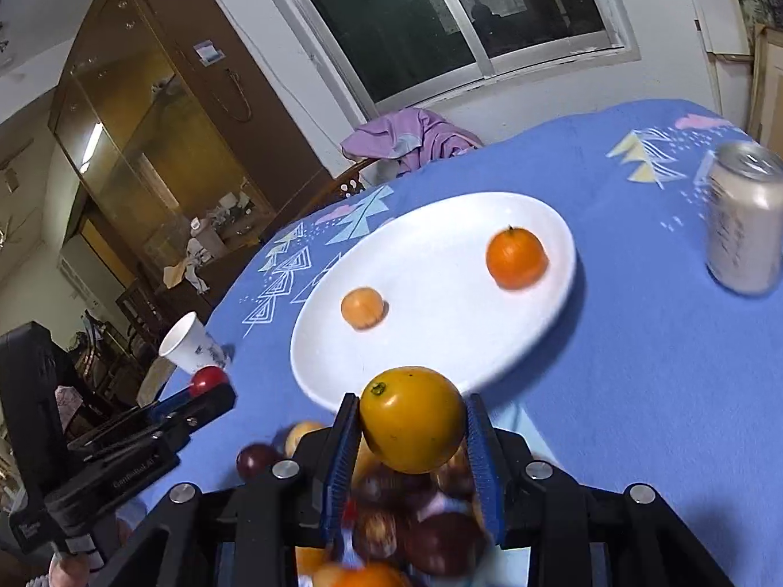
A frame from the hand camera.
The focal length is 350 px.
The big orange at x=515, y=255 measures 4.5 cm across.
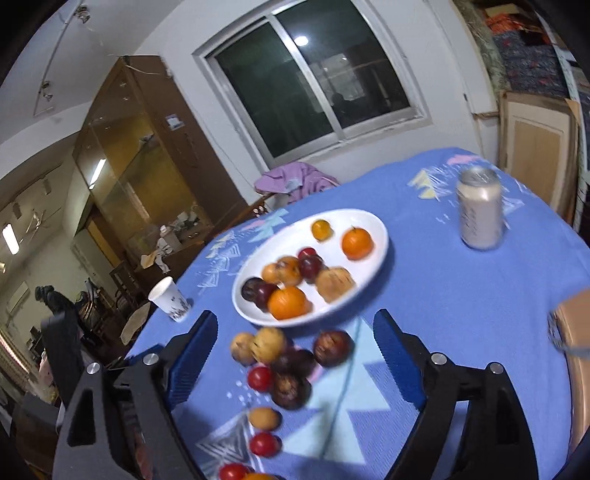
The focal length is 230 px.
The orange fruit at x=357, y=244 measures 4.4 cm across.
